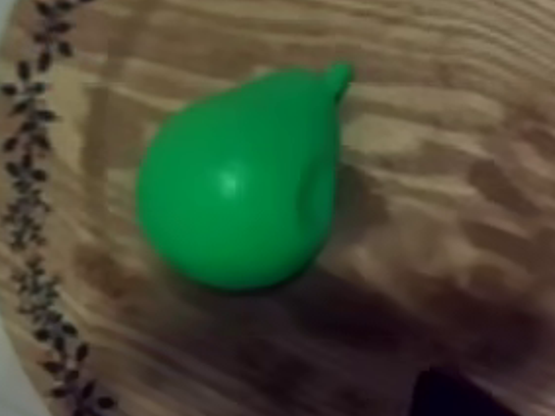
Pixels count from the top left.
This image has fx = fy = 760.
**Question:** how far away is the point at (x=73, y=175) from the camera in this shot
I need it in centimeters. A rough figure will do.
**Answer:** Its depth is about 33 centimeters.

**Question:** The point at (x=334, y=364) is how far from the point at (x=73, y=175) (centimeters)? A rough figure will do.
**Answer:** Close to 14 centimeters.

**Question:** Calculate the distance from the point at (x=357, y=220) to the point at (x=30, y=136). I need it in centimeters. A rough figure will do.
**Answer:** 15 centimeters

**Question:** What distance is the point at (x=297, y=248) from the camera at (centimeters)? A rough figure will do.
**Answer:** I'd estimate 27 centimeters.

